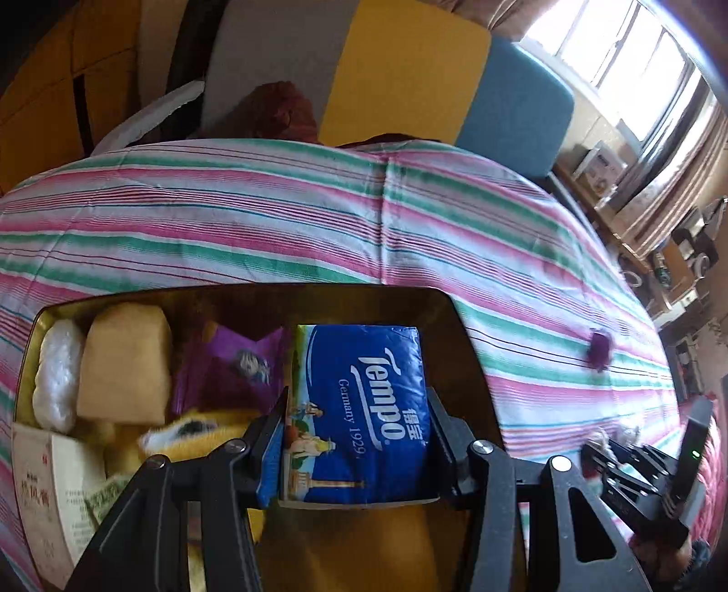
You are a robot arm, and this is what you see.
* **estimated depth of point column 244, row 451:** 7 centimetres
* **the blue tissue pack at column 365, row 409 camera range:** 9 centimetres
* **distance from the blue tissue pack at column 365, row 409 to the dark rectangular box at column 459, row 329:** 9 centimetres
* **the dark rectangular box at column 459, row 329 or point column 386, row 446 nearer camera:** point column 386, row 446
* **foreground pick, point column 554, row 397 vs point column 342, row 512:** point column 342, row 512
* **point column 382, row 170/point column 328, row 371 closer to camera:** point column 328, row 371
